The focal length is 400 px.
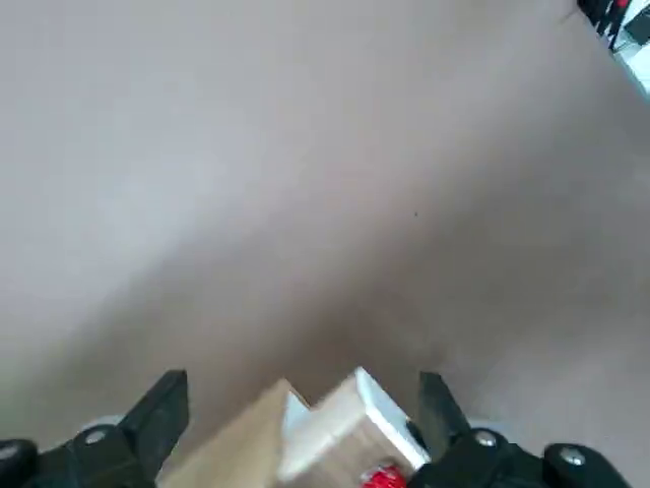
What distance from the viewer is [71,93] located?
46.3 centimetres

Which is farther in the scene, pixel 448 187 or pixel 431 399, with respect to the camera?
pixel 448 187

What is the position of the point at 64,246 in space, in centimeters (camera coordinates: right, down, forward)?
(-32.5, -0.4, 48.4)

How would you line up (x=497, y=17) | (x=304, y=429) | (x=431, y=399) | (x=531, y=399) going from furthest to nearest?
1. (x=531, y=399)
2. (x=497, y=17)
3. (x=304, y=429)
4. (x=431, y=399)

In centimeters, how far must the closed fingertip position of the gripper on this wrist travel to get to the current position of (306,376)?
37.1

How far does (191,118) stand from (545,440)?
61.7 centimetres

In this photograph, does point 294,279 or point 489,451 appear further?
point 294,279

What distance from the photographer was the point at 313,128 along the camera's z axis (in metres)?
0.472

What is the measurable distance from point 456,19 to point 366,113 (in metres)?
0.150

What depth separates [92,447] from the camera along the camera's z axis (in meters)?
0.092

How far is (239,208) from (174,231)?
85 mm

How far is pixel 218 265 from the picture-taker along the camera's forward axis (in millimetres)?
490

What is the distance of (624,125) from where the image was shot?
475 millimetres

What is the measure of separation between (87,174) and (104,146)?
0.129 ft

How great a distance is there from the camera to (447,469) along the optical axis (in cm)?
8.1

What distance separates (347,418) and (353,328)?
163 mm

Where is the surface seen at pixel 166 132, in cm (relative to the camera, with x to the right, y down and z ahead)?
(-19.3, -14.0, 47.0)

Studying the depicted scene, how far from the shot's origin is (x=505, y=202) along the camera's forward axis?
19.12 inches

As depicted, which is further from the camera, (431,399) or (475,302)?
(475,302)

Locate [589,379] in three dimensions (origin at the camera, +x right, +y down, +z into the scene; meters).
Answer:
(0.346, 0.171, 0.514)

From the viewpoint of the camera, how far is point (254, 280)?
1.618 ft

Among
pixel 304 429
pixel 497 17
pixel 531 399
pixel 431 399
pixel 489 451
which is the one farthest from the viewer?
pixel 531 399

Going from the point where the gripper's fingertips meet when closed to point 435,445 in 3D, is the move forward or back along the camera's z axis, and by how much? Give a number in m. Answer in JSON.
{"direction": "back", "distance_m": 0.039}

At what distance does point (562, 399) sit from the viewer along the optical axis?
1.695ft

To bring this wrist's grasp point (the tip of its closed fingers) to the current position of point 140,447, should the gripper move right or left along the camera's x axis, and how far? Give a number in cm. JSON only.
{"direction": "left", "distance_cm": 4.3}

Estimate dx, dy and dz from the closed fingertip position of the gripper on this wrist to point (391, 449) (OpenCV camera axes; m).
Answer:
(0.065, 0.124, 0.186)

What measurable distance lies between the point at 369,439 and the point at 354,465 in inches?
1.12
